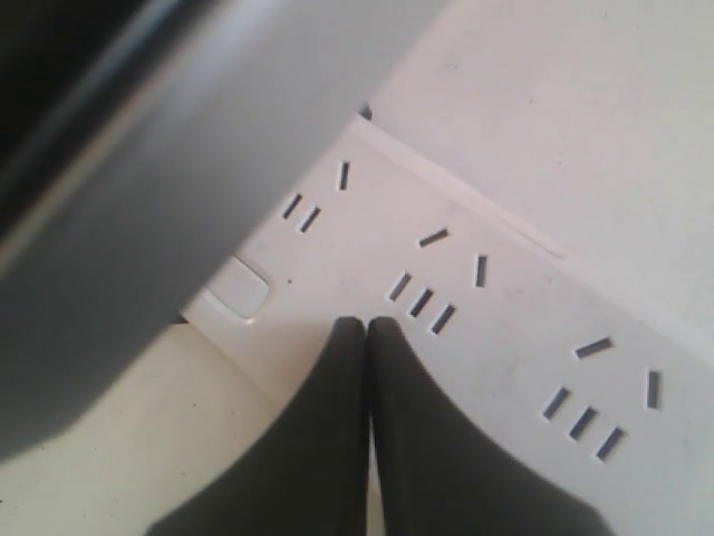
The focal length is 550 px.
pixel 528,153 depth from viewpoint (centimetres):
16
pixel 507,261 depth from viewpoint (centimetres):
14
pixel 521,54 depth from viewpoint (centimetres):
16
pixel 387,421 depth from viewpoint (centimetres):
9
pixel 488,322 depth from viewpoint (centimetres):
14
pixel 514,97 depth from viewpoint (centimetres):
16
